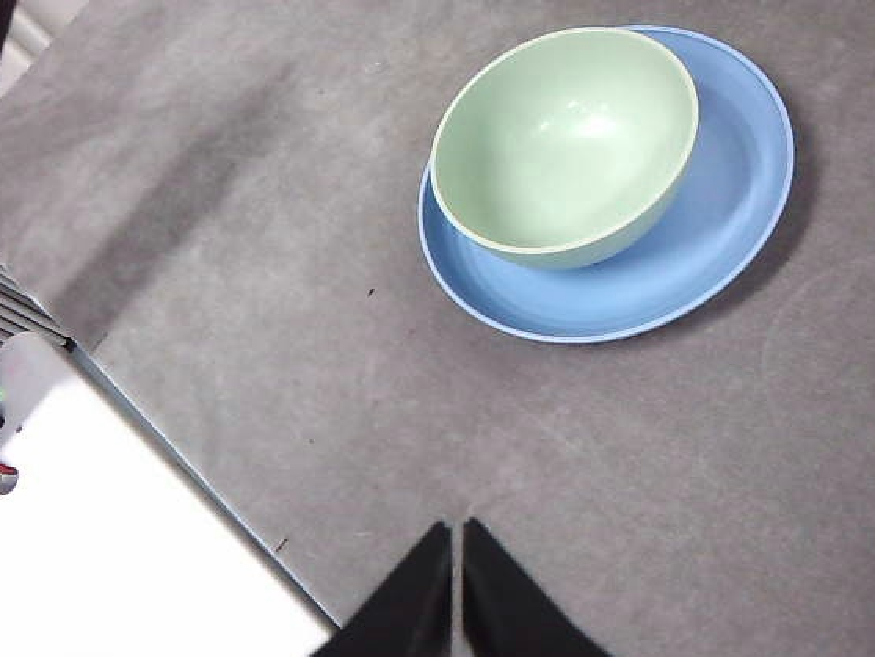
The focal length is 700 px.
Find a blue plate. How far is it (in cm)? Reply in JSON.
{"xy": [720, 218], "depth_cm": 37.3}
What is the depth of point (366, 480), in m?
0.390
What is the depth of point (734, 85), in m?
0.385
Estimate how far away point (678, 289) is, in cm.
36.2
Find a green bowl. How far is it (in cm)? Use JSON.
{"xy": [560, 152], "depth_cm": 41.5}
